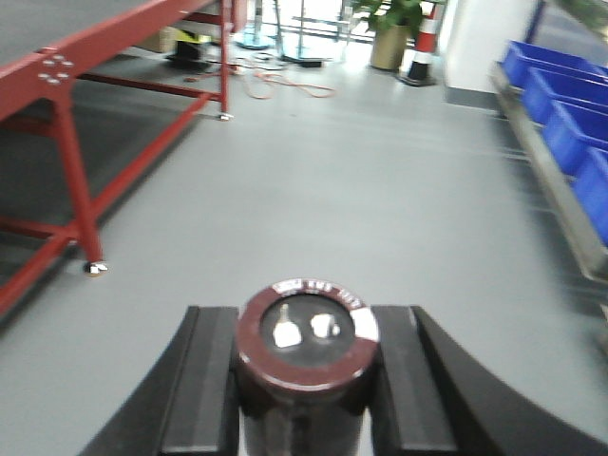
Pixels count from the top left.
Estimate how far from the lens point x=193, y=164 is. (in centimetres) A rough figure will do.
Roughly 230 cm.

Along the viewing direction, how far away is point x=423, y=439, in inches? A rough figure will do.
Roughly 3 in.

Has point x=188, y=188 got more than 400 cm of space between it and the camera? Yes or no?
No.

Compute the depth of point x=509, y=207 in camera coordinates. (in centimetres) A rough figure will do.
Roughly 232 cm.

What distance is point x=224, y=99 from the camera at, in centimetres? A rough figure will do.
Roughly 304 cm.

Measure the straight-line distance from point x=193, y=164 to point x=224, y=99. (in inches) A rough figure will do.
Roughly 35 in.

